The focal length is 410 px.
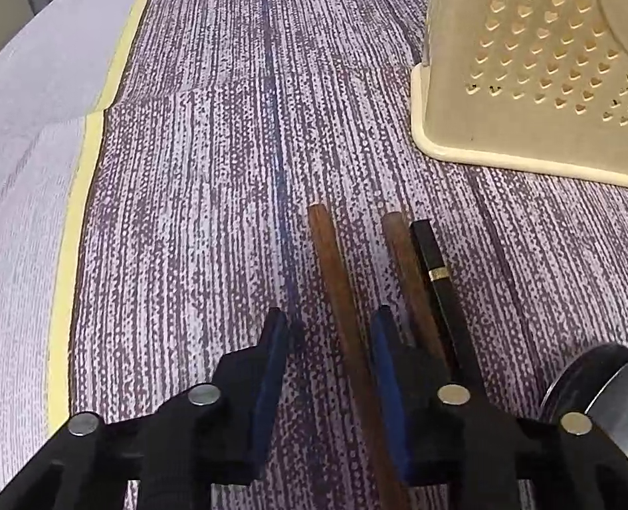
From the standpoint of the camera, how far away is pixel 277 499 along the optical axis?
0.354ft

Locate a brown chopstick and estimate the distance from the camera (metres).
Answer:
[339, 288], 0.135 metres

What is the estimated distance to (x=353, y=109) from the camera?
17.2 centimetres

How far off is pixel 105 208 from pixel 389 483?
0.148 m

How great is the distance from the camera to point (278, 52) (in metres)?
0.191

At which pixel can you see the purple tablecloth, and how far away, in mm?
(230, 102), 176 mm

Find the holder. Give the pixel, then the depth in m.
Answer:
[595,22], 0.085 m

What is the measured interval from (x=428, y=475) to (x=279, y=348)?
53 mm

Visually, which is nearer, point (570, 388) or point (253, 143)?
point (570, 388)

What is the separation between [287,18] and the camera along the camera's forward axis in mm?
208

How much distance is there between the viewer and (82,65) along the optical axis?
204 millimetres

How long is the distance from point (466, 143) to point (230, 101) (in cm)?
10.6

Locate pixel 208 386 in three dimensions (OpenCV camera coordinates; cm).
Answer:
(-2.3, 2.8, 8.3)

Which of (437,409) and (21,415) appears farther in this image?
(21,415)

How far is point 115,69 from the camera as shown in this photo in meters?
0.198

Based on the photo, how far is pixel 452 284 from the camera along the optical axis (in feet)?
0.443

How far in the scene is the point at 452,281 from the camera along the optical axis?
13.6cm

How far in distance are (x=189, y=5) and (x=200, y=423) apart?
0.834 ft

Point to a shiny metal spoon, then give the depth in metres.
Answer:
(615, 401), 0.091 metres

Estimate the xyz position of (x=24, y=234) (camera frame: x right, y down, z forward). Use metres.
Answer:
(-0.133, -0.006, 0.152)

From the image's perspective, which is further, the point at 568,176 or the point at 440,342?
the point at 568,176
